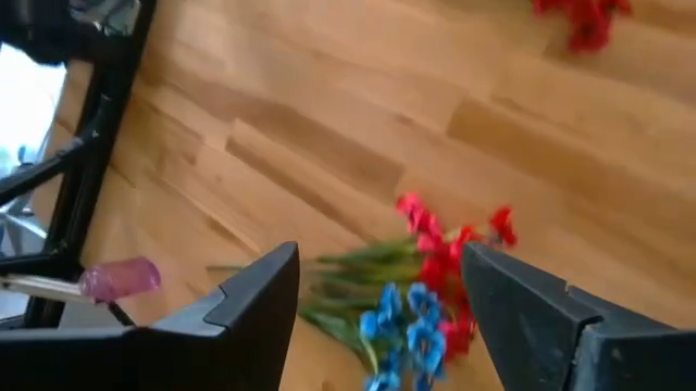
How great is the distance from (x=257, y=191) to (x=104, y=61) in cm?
30.9

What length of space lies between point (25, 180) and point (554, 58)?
2.176 feet

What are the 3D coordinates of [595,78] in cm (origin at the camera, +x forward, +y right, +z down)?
(28.1, 19.4, -9.6)

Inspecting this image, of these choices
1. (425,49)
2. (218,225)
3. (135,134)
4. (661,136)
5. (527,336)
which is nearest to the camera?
(527,336)

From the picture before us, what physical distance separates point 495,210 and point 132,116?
54.0cm

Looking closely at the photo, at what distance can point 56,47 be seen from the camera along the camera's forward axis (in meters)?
0.439

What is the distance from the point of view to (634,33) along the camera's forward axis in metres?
0.270

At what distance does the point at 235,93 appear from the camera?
0.448m

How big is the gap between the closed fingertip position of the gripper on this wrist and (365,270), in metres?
0.259

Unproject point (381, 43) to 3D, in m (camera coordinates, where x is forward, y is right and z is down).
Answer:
(0.361, 0.027, -0.158)

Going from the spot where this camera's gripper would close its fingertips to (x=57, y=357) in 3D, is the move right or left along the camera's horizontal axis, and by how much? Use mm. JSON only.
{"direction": "left", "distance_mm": 40}

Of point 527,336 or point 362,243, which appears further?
point 362,243

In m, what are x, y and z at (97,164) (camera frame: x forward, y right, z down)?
(0.559, -0.413, -0.053)

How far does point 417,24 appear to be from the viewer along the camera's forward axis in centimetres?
34.5

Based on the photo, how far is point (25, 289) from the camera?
528 millimetres

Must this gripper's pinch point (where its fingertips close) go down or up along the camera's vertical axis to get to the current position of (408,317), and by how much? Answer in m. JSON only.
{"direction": "down", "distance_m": 0.089}

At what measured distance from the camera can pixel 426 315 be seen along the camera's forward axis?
30.0 cm

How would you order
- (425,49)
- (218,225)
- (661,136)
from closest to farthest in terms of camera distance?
(661,136), (425,49), (218,225)

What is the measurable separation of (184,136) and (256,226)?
177mm

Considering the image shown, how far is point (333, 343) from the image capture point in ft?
1.271

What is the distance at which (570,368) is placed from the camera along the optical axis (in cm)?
6.2

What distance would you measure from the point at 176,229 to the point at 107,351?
51.6cm

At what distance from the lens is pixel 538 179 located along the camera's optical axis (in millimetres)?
300

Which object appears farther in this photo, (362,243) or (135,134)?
(135,134)

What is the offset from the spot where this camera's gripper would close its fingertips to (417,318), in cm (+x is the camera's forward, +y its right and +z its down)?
(19.9, 4.4, 8.8)

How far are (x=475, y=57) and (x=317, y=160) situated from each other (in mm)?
191

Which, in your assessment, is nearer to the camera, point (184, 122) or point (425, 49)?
point (425, 49)
